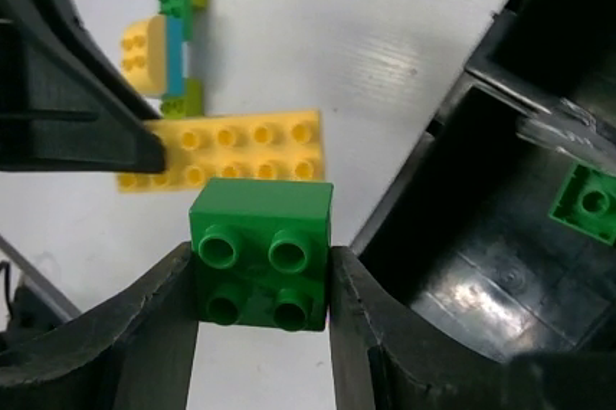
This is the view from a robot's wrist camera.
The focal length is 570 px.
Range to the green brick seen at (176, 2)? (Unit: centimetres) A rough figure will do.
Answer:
Roughly 48 cm.
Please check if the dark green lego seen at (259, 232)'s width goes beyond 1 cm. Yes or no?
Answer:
Yes.
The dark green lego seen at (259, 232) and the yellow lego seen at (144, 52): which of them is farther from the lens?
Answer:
The yellow lego.
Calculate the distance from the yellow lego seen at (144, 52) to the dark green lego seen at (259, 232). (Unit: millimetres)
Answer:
Roughly 352 mm.
